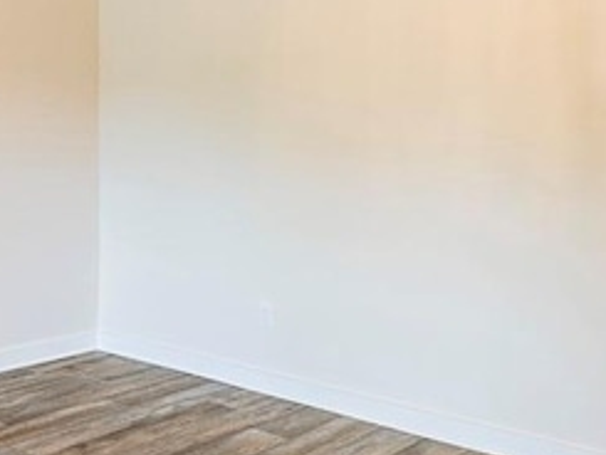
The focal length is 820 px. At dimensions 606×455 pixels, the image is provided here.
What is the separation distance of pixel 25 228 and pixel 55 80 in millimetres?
811

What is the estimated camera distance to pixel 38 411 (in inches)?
145

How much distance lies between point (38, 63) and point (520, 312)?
112 inches

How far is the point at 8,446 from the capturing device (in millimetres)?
3295

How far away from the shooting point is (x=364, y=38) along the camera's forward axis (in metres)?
3.41

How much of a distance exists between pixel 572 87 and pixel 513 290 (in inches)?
30.7

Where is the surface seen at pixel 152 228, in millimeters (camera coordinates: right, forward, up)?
(-802, 4420, 1)

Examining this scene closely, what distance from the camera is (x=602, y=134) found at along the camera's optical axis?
2772mm

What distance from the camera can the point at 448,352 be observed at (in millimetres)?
3272

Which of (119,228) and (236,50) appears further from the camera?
(119,228)

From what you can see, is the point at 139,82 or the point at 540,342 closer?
the point at 540,342

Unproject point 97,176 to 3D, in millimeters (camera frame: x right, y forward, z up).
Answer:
(-1159, 4680, 295)

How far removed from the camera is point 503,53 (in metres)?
2.99

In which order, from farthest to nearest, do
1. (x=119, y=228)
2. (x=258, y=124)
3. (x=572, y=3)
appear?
1. (x=119, y=228)
2. (x=258, y=124)
3. (x=572, y=3)

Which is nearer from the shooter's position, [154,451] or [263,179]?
[154,451]

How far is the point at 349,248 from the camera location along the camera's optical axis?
3.55m

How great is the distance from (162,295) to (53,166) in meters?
0.92

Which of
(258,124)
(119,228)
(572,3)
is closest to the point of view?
(572,3)

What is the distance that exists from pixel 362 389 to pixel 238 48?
1.69 meters

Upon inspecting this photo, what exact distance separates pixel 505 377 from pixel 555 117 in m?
1.00

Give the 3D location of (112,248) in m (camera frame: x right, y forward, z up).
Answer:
(-1.07, 4.67, -0.11)

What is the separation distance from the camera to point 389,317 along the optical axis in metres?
3.45

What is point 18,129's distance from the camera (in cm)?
429
